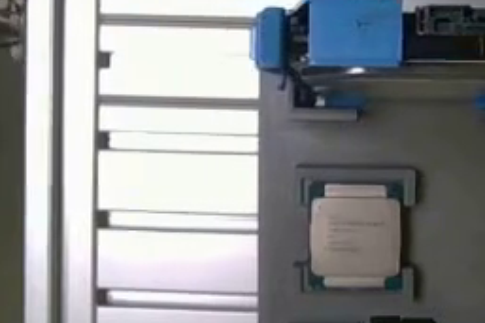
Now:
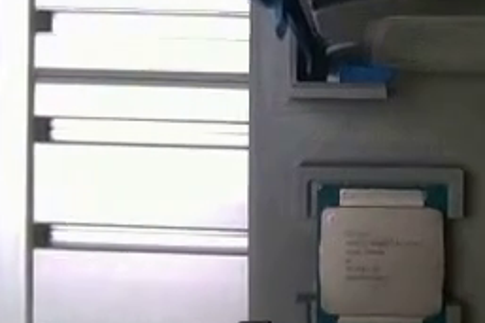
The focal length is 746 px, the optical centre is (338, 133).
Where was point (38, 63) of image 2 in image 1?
[101, 91]
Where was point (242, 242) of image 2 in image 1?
[254, 224]
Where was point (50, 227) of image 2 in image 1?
[109, 213]
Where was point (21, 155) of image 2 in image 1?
[89, 161]
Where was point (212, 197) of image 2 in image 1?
[232, 190]
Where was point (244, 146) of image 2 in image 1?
[255, 152]
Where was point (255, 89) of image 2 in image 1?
[263, 111]
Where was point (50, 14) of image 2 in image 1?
[109, 54]
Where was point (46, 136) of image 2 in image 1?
[106, 145]
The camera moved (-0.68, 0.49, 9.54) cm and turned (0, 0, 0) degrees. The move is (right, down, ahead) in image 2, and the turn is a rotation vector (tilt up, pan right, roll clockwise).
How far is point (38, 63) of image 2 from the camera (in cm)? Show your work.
In image 1: (101, 91)
Lens distortion: small
Corrected for the turn = (101, 91) rotated by (0, 0, 0) degrees = (101, 91)
Parallax in x = 101 - 38 = 63 px
Pixels from centre = 101 - 338 = -237 px
Depth = (focal length · move right - pixels from centre · move ahead) / parallax = (746 · (-0.68) - (-237) · 9.54) / 63 = (-507.28 - (-2260.98)) / 63 = 1753.7 / 63 = 27.8 cm
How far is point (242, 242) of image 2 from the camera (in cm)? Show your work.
In image 1: (254, 224)
Lens distortion: small
Corrected for the turn = (254, 224) rotated by (0, 0, 0) degrees = (254, 224)
Parallax in y = 224 - 242 = -18 px
Pixels from centre = 224 - 133 = 91 px
Depth = (focal length · move down - pixels from centre · move ahead) / parallax = (746 · 0.49 - 91 · 9.54) / (-18) = (365.54 - 868.14) / (-18) = -502.6 / (-18) = 27.9 cm
